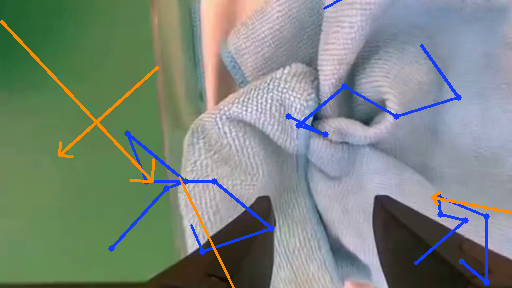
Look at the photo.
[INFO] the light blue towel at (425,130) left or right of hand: Right
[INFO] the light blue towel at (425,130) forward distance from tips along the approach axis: 62 millimeters
